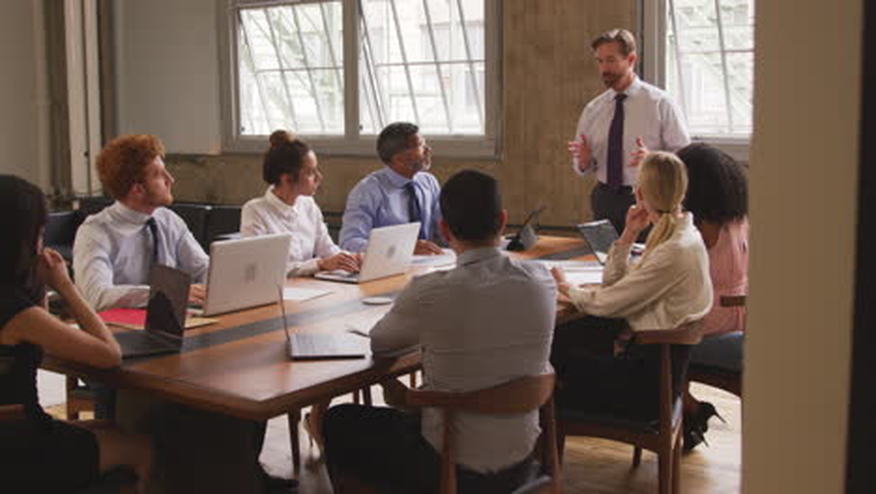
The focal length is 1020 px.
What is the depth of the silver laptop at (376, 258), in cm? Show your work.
Endpoints: (314, 275), (414, 252)
True size ≈ 39.3 cm
Apparent size = √((414 − 314)² + (275 − 252)²) = 103 px
Depth = focal length × true size ÷ apparent size = 1020 × 39.3 ÷ 103 = 389.2 cm
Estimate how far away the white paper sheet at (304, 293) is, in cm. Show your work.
Endpoints: (283, 290), (331, 292)
True size ≈ 17.2 cm
Apparent size = √((331 − 283)² + (292 − 290)²) = 48 px
Depth = focal length × true size ÷ apparent size = 1020 × 17.2 ÷ 48 = 365.5 cm
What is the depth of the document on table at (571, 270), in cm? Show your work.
Endpoints: (543, 264), (603, 267)
True size ≈ 24.5 cm
Apparent size = √((603 − 543)² + (267 − 264)²) = 60 px
Depth = focal length × true size ÷ apparent size = 1020 × 24.5 ÷ 60 = 416.5 cm
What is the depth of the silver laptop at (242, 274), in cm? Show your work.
Endpoints: (207, 274), (287, 274)
True size ≈ 25.5 cm
Apparent size = 287 − 207 = 80 px
Depth = focal length × true size ÷ apparent size = 1020 × 25.5 ÷ 80 = 325.1 cm
